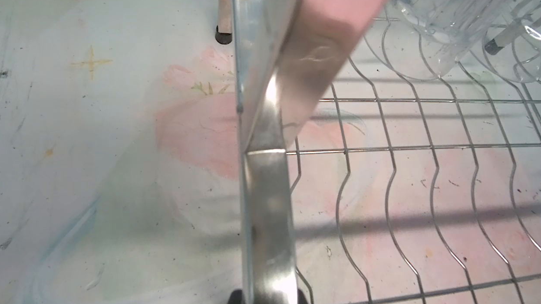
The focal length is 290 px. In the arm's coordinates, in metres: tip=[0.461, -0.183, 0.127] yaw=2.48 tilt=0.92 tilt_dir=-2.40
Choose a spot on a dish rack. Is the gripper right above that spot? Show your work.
Dish rack: at (468, 236)
Where the gripper would land: (262, 302)
Error right in the picture ≈ 0.197 m
Error up in the picture ≈ 0.034 m
Picture right, in the arm's axes = (cos(yaw), sin(yaw)) = (cos(2.48), sin(2.48)) = (-0.789, 0.614)
Picture up, in the arm's axes = (-sin(yaw), cos(yaw)) = (-0.614, -0.789)
Move = error right × picture right + error up × picture up = 0.197 × (-0.789, 0.614) + 0.034 × (-0.614, -0.789) = (-0.176, 0.094) m
New position = tip + move = (0.461, -0.183) + (-0.176, 0.094) = (0.285, -0.089) m
Distance to move = √((-0.176)² + 0.094²) = 0.200 m
Lined up (within 0.02 m)? 0.200 ≥ 0.02, so no
